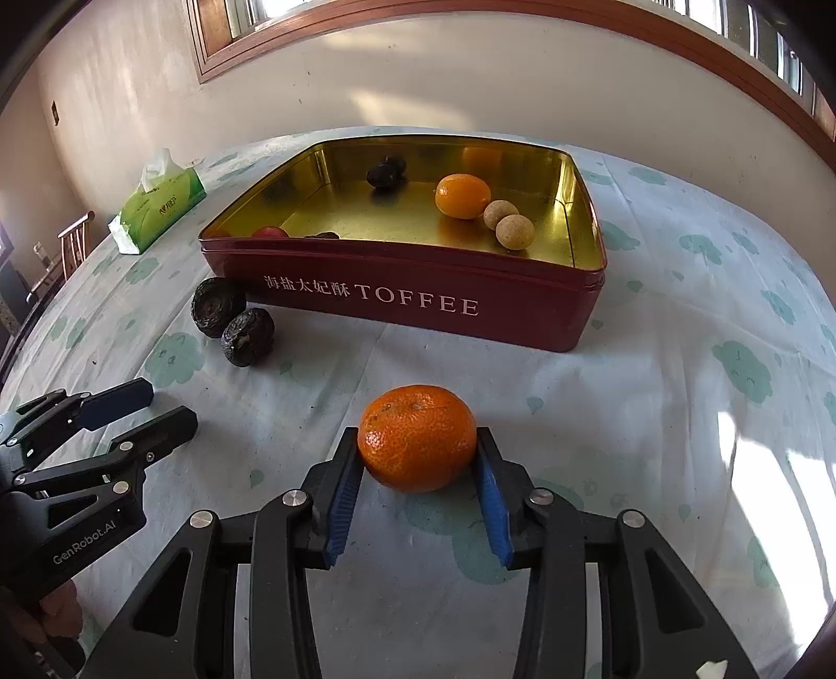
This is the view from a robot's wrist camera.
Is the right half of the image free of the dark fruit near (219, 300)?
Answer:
Yes
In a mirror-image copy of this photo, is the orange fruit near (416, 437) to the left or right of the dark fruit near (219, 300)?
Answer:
Left
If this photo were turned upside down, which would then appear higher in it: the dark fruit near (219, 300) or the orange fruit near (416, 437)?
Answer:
The orange fruit
